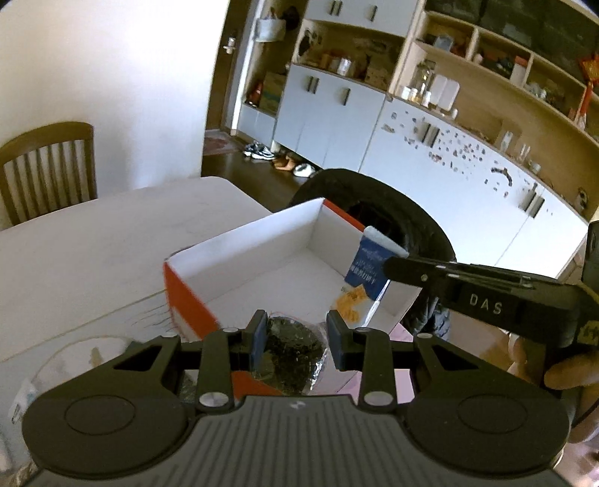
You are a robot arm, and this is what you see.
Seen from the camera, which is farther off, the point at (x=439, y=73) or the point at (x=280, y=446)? point at (x=439, y=73)
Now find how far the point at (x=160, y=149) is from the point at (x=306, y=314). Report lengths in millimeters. 1106
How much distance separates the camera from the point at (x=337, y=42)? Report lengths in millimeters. 2013
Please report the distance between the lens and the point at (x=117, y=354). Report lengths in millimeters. 270
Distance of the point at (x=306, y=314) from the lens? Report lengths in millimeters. 395
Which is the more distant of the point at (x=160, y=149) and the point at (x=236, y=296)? point at (x=160, y=149)
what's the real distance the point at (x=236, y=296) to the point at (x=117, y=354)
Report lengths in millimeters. 186
